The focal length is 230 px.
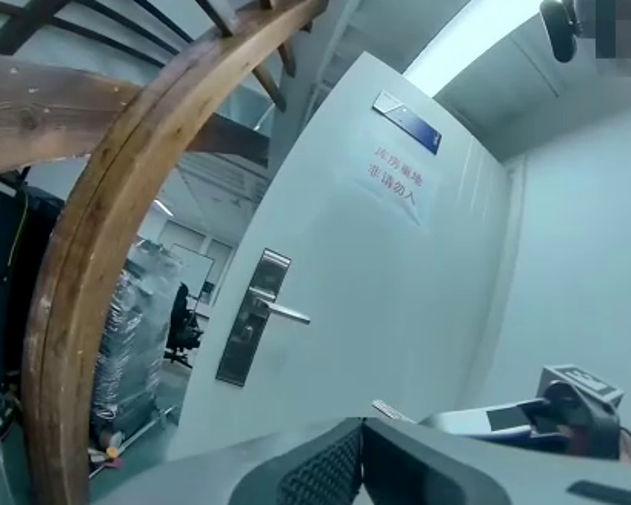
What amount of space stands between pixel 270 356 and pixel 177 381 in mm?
2294

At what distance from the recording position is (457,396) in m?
0.654

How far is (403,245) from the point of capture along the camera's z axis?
694mm

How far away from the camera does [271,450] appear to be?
62 millimetres

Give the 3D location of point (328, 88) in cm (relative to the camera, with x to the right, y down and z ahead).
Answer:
(5.2, -110.1, 146.3)

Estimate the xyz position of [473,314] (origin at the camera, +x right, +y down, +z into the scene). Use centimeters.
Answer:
(59.5, 21.9, 73.0)

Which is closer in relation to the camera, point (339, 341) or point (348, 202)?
point (339, 341)

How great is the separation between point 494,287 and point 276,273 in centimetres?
85.9

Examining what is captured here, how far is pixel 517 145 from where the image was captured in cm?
98.2

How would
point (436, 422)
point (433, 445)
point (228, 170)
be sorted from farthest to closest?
point (228, 170) → point (436, 422) → point (433, 445)

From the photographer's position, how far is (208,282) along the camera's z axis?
5.106 metres

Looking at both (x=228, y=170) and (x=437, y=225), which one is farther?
(x=228, y=170)

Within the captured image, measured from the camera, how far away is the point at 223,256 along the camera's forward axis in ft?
16.770

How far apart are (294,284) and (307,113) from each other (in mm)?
1648

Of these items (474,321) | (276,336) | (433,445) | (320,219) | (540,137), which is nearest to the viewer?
(433,445)

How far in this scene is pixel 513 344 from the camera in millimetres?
601

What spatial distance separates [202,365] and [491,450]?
0.600 m

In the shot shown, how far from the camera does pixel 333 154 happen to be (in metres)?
0.686

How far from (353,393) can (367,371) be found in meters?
0.075

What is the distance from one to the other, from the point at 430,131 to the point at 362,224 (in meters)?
0.524

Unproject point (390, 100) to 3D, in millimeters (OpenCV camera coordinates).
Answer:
(252, -575, 791)

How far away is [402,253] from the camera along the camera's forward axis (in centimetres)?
68.9

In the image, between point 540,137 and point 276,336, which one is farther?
point 540,137
